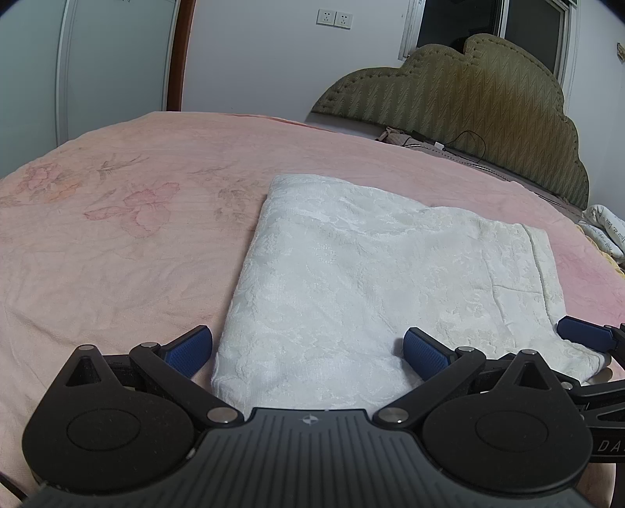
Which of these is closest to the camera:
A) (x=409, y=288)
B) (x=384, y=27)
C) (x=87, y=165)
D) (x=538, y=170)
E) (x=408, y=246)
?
(x=409, y=288)

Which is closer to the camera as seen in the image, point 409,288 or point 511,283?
point 409,288

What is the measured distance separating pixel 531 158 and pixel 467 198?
133.2cm

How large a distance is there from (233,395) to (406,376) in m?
0.07

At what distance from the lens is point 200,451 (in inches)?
1.92

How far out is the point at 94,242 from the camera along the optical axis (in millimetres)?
168

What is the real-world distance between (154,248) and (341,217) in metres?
0.13

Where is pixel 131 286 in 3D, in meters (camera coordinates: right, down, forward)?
(-0.105, 0.015, 0.148)

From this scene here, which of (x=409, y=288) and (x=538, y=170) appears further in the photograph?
(x=538, y=170)

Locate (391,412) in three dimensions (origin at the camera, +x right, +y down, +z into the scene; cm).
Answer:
(2.0, 3.7, 6.3)

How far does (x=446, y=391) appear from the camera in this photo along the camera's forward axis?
0.226 feet

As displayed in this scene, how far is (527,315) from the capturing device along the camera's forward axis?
17.8cm

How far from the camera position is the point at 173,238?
0.20 m

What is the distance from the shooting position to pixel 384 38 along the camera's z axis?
105.8 centimetres

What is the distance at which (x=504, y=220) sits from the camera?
423 millimetres

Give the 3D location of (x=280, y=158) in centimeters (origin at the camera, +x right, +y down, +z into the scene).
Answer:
(-4.1, -14.9, 40.3)

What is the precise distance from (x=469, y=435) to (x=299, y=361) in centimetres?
6.9

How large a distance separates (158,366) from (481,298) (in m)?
0.20

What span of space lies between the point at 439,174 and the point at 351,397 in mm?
567

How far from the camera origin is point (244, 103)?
124.9cm

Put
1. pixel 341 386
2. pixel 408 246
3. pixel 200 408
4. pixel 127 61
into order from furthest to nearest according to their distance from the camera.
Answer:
pixel 127 61 → pixel 408 246 → pixel 341 386 → pixel 200 408

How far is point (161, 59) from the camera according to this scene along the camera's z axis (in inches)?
37.28

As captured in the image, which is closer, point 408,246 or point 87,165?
point 408,246
